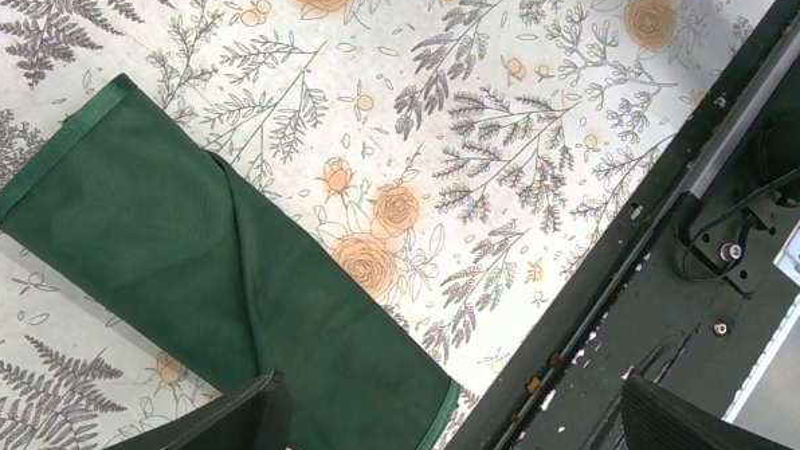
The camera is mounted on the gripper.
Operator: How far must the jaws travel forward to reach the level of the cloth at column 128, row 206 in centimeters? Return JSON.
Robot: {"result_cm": 13.9}
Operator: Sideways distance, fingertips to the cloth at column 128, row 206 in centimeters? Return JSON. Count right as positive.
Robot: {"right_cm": -16.2}
